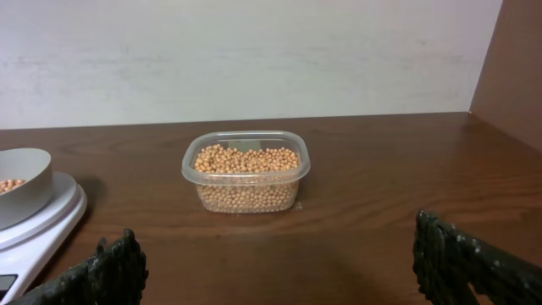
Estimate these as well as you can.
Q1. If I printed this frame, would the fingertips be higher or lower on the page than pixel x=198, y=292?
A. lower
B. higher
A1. B

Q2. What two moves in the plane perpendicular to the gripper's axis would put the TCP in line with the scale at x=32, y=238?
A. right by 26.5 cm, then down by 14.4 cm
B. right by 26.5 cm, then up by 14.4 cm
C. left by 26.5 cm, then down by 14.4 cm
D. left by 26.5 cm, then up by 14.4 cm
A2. C

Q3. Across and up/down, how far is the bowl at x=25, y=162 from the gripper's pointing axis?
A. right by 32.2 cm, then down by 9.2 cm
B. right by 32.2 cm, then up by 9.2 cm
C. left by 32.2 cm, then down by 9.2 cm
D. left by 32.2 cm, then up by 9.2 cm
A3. C

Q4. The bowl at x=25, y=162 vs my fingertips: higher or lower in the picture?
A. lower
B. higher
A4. B

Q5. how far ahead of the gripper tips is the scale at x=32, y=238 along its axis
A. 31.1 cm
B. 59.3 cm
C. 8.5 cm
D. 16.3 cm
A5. D

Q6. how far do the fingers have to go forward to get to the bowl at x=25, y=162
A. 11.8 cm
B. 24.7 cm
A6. B

